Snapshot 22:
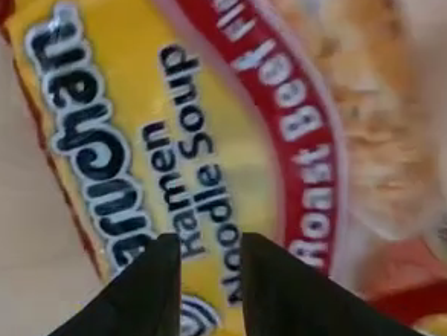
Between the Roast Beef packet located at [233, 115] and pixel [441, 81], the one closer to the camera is the Roast Beef packet located at [233, 115].
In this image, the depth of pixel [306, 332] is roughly 7 centimetres.
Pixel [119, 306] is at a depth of 7 centimetres.
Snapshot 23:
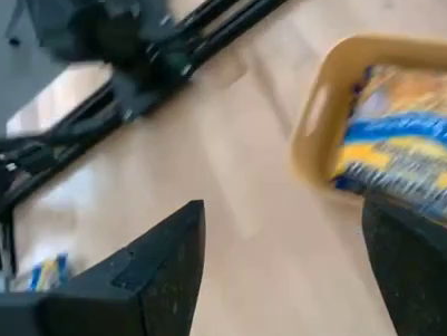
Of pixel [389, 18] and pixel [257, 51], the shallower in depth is pixel [389, 18].
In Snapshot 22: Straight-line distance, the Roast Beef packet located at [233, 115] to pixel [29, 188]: 7 centimetres.
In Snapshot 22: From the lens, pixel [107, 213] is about 13 centimetres away.
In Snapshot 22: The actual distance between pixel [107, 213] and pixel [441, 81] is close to 12 centimetres.
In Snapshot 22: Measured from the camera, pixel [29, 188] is 15 centimetres away.
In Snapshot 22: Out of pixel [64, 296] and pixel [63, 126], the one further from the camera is pixel [64, 296].
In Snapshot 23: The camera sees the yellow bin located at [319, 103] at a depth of 33 centimetres.
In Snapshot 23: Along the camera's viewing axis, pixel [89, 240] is 52 centimetres out.
